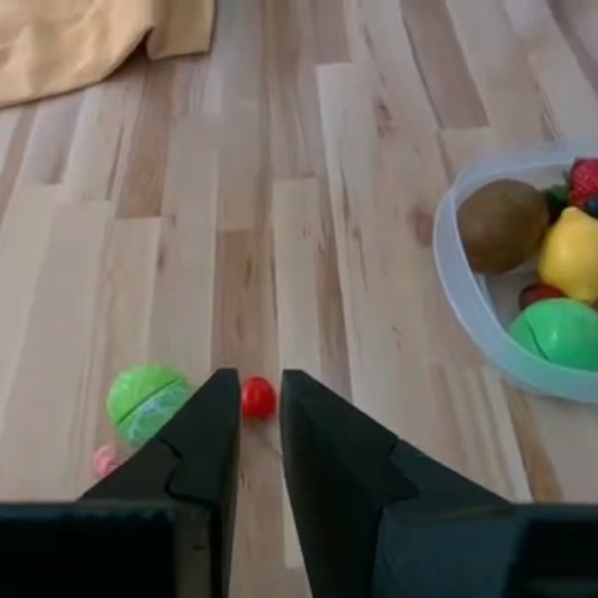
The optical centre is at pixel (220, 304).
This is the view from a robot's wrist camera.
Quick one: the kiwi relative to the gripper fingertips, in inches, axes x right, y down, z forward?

[6.2, -2.6, 8.1]

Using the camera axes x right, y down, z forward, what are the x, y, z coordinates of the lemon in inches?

[8.1, -1.2, 11.9]

